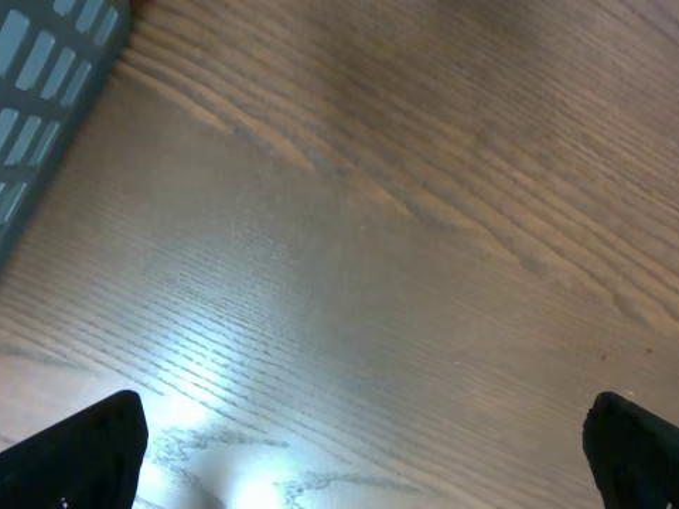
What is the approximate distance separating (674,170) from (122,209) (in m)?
0.396

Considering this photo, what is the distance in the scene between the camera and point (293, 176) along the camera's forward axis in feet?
1.027

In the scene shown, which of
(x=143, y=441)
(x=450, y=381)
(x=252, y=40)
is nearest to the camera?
(x=143, y=441)

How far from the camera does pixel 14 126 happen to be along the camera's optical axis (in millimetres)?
219

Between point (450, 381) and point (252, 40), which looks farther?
point (450, 381)

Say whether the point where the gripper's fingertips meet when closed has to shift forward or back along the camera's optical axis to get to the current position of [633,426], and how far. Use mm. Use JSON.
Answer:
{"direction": "back", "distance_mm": 18}

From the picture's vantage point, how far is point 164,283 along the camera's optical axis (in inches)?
12.35

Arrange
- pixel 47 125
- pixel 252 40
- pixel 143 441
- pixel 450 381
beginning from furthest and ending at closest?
pixel 450 381 > pixel 252 40 > pixel 47 125 > pixel 143 441

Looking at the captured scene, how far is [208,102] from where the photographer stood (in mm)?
305

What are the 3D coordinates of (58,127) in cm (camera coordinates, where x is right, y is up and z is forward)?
(-15.8, 7.2, 26.7)

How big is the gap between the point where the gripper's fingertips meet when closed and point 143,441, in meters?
0.047

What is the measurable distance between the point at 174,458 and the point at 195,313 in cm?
10.4

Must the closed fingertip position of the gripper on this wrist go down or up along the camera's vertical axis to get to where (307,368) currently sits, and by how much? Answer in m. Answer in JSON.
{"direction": "down", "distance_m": 0.046}

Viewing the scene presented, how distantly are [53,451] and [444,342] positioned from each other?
0.944 ft

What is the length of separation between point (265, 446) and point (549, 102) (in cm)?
31.8

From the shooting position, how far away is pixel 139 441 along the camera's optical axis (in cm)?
9.7

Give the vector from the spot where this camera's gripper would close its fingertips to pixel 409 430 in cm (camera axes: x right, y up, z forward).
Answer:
(4.7, -9.5, 23.9)

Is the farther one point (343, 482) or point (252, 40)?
point (343, 482)

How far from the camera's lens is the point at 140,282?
31.2 centimetres

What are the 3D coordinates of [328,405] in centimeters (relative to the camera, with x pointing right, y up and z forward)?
(-0.7, -10.7, 32.8)

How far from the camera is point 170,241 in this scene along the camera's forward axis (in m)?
0.312

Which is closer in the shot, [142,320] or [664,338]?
[142,320]

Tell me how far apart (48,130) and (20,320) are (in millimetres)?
133

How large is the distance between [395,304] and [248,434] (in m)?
0.138

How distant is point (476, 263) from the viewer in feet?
1.072

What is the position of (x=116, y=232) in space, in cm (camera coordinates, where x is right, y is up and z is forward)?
(-14.6, 1.4, 30.9)

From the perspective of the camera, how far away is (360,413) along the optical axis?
1.084 ft
